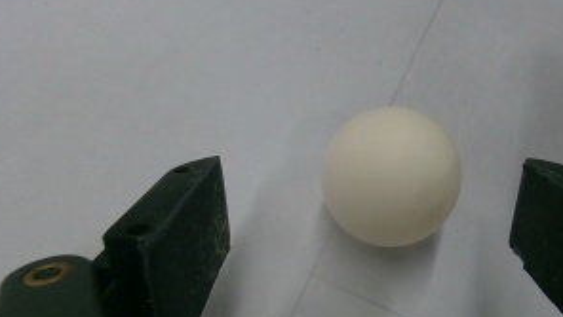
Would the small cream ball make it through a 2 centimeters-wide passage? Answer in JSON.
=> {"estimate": false}
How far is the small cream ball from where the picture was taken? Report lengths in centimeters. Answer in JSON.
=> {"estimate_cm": 10.2}
